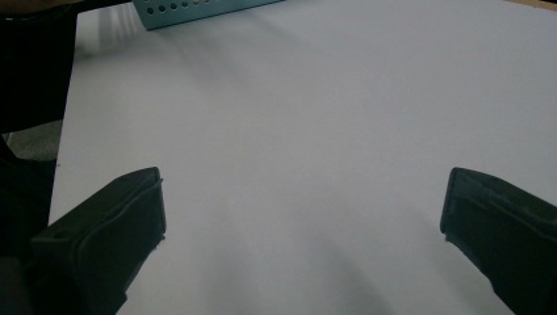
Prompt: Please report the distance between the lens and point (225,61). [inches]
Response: 11.4

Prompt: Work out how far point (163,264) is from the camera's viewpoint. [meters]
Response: 0.137

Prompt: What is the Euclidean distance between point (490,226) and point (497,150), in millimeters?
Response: 127

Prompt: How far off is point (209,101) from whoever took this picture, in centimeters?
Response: 23.7

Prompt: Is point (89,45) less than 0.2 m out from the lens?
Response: no

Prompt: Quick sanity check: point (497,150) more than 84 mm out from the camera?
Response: yes

